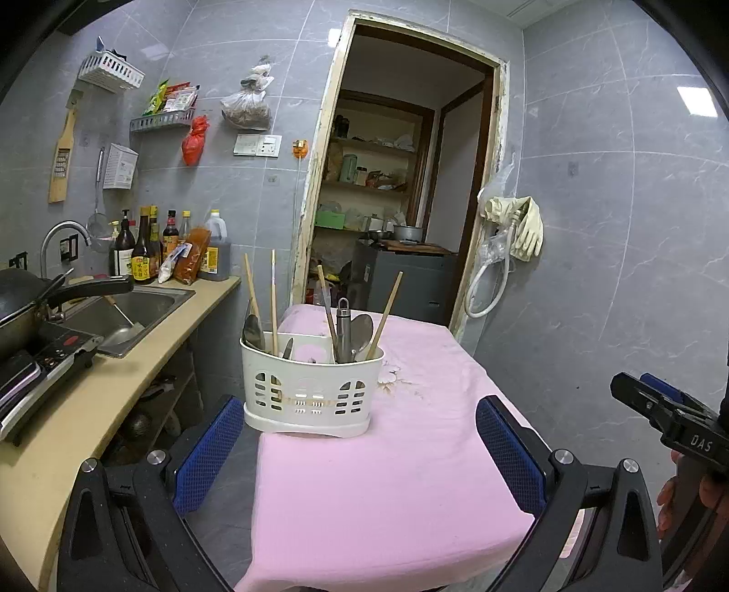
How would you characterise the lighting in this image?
The room is evenly and adequately lit, with bright reflections on the tiled walls.

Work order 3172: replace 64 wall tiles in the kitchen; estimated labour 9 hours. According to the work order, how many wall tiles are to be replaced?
64 wall tiles

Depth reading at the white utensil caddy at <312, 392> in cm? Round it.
around 34 centimeters

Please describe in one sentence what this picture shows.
The picture shows a kitchen with grey tiled walls, a counter with a sink and bottles, and a cloth-covered table holding a container of utensils, with black gripper fingers in the foreground.

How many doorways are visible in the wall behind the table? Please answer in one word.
One

